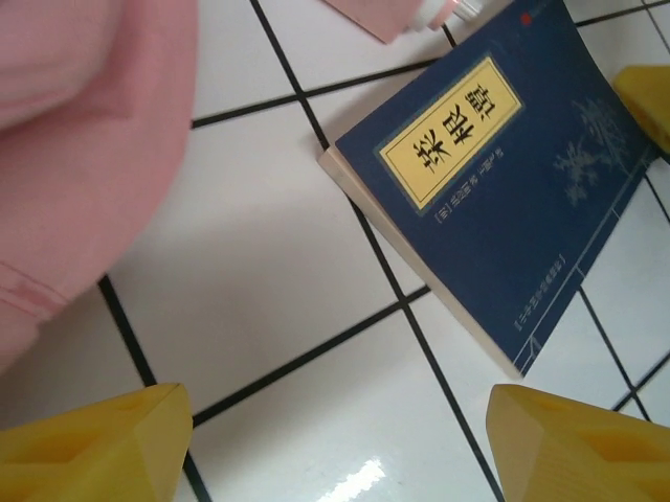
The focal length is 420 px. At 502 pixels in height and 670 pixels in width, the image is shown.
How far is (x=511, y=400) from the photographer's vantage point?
83 mm

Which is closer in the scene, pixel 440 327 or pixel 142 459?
pixel 142 459

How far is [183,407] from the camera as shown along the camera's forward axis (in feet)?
0.300

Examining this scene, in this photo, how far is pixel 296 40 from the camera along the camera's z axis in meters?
0.186

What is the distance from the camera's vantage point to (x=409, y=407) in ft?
0.547

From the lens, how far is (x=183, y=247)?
0.489ft

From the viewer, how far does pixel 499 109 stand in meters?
0.204

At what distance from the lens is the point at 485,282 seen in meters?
0.183

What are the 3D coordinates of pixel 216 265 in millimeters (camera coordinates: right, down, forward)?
(-43, 4, 152)

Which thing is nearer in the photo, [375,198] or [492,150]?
[375,198]

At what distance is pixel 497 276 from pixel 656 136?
164mm

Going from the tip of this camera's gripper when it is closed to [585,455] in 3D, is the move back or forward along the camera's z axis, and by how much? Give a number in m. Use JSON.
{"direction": "back", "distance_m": 0.032}

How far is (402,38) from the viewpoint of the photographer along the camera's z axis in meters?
0.209

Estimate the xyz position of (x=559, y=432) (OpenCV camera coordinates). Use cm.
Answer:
(3.8, 3.0, 6.8)

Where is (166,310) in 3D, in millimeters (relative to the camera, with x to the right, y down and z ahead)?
(-57, 20, 142)

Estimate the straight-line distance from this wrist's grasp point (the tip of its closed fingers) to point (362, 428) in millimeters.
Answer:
73

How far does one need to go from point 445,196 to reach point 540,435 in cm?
12.5

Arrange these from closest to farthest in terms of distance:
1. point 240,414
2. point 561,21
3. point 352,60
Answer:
point 240,414
point 352,60
point 561,21

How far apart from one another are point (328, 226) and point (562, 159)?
13.9 cm

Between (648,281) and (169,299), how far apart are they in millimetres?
257

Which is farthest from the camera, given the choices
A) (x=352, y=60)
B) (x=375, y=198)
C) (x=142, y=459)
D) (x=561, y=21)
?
(x=561, y=21)

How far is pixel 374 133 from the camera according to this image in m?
0.170

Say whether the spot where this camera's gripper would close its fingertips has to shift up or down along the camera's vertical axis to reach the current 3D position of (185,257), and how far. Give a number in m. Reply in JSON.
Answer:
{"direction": "up", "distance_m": 0.033}

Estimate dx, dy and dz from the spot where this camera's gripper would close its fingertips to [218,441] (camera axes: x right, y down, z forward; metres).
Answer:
(-0.040, 0.030, 0.045)

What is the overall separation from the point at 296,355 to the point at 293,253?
0.128 feet

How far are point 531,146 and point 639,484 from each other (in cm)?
18.6

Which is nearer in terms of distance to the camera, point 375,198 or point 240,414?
point 240,414
